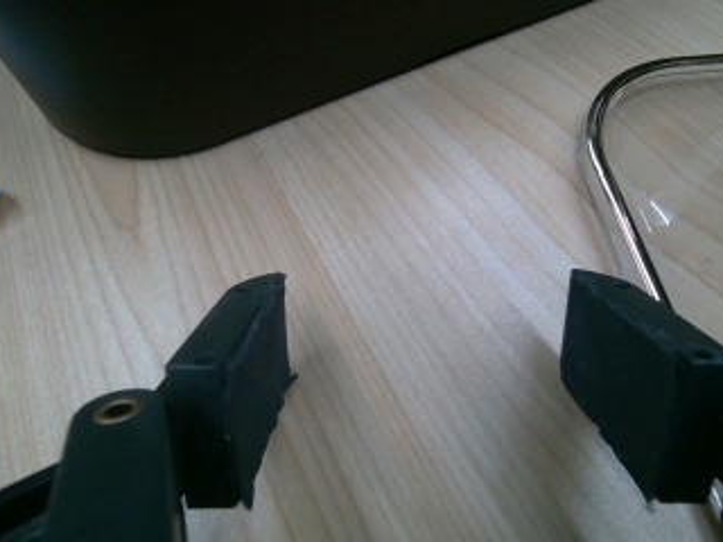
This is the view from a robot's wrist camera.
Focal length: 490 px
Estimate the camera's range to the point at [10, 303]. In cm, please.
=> Maybe 12.0 cm.
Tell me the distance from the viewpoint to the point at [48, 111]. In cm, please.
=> Maybe 13.8 cm.
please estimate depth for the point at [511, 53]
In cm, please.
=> 15.9 cm.
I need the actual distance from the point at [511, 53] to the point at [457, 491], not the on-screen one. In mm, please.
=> About 136 mm.
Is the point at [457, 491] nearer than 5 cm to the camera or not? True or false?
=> false
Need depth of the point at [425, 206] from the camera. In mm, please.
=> It's about 128 mm away.
